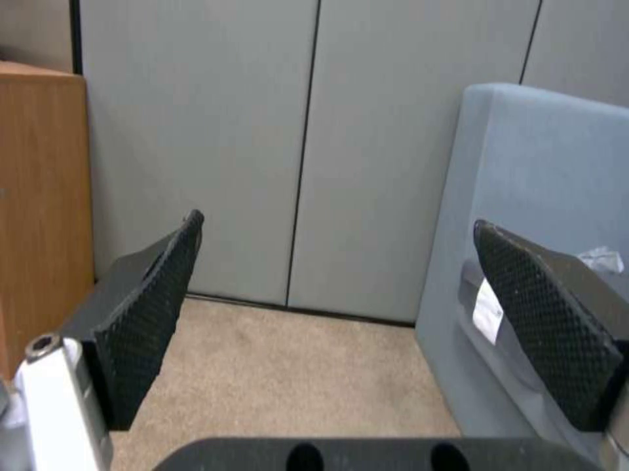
(1) For this image, determine the depth of the surface at 339,53. (Unit: inches)
Solution: 31.6 inches
(2) Estimate depth: the grey wall panels @ 262,131. (Unit: inches)
Solution: 33.0 inches
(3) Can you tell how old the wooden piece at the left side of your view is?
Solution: No, I can't tell its age from this photo.
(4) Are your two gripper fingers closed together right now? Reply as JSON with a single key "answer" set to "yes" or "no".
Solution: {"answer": "no"}
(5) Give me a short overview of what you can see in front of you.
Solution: I see grey panels with dark seams standing behind a patch of beige carpet-like floor. There is a brown wooden piece on the left and a large blue-grey object on the right with something white and crumpled by it. My two dark, textured gripper fingers are in the foreground.
(6) From this vantage point, how far off is the blue-grey chair @ 544,195? (Unit: inches)
Solution: 28.5 inches
(7) What is the true 3D distance from the blue-grey chair @ 544,195 to the grey wall panels @ 262,131? (Unit: inches)
Solution: 27.0 inches
